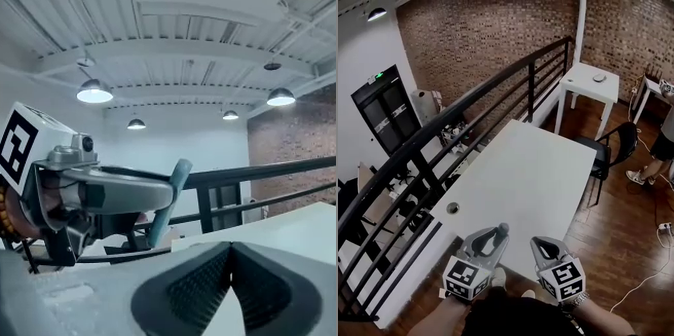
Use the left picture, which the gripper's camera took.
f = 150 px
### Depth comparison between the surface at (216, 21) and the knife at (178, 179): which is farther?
surface at (216, 21)

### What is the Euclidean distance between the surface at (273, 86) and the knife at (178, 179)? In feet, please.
15.3

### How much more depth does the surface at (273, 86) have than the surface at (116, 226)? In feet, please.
10.0

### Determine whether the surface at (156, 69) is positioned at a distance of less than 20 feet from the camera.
Yep.

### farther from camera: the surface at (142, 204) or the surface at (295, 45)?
surface at (295, 45)

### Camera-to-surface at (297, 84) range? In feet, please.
8.1

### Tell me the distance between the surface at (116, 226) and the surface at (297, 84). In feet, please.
14.0

